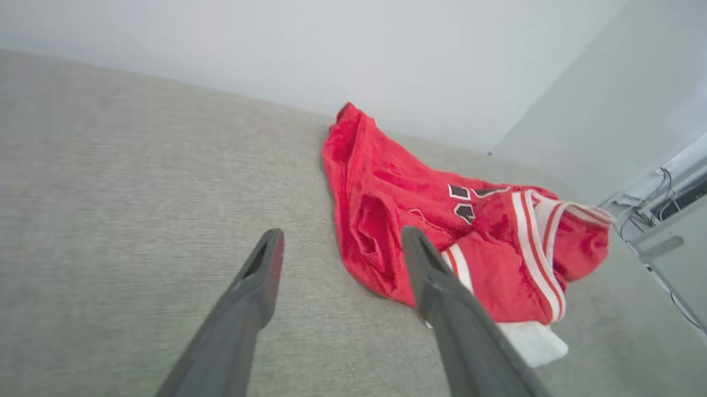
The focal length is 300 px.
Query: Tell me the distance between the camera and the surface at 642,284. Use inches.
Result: 16.8 in
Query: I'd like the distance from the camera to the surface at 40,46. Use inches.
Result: 13.0 in
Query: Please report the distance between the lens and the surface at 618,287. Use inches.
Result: 15.3 in
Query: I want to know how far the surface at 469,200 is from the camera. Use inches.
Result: 13.1 in
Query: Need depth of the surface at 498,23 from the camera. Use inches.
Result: 20.1 in
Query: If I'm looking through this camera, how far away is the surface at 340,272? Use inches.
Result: 8.7 in
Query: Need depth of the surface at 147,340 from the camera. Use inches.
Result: 5.8 in
